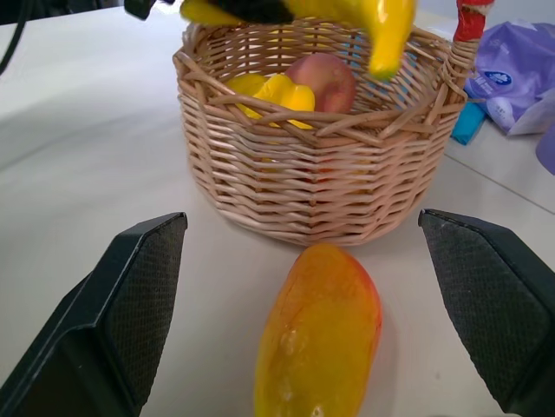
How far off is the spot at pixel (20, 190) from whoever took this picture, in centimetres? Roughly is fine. 25 centimetres
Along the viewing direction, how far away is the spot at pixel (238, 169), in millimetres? 192 millimetres
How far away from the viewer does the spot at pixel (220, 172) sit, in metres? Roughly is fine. 0.21 metres
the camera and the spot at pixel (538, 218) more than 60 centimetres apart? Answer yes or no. No
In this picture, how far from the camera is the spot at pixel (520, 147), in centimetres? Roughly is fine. 33 centimetres
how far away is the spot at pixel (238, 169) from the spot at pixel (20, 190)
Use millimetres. 181 millimetres
